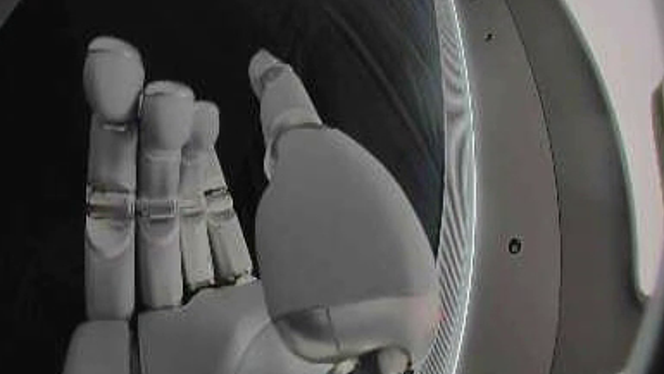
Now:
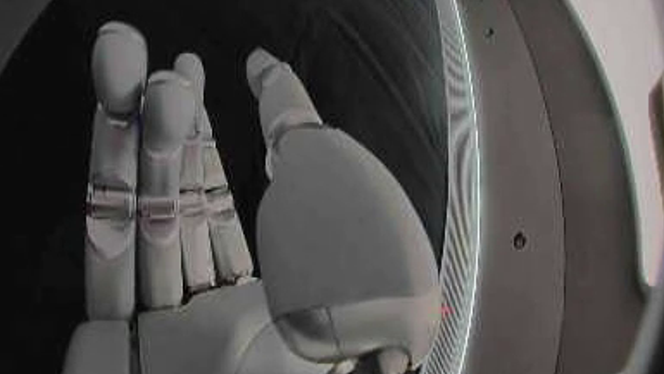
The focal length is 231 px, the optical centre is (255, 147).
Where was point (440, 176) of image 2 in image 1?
[437, 179]
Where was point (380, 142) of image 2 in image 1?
[376, 142]
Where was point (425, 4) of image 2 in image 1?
[423, 6]
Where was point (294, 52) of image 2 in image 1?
[291, 49]
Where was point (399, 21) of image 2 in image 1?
[397, 22]
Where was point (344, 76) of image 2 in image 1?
[340, 75]
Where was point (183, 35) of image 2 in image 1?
[177, 27]
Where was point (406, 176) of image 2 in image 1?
[402, 178]
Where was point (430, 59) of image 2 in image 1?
[428, 61]
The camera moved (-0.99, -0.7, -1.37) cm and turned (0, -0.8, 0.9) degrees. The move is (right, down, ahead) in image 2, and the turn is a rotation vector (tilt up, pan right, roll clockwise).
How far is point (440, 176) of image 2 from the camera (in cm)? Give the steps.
In image 1: (437, 179)
Lens distortion: too large to triangulate
Estimated depth ≈ 129.7 cm
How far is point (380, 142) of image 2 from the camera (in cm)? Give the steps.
In image 1: (376, 142)
Lens distortion: too large to triangulate
Estimated depth ≈ 96.2 cm
